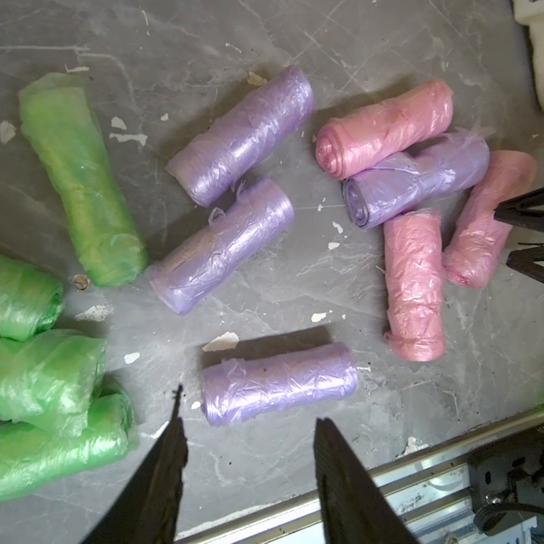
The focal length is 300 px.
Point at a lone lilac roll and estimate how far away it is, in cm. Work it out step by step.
Pixel: (280, 381)
Opposite edges: (202, 399), (355, 362)
Apparent span = √((355 − 202)² + (399 − 362)²) = 157 px
Real span ≈ 10.6 cm
Depth = focal length × real span / apparent span = 300 × 10.6 / 157 = 20.3 cm
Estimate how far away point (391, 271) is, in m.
0.232
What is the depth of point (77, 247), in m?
0.175
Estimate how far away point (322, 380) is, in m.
0.205
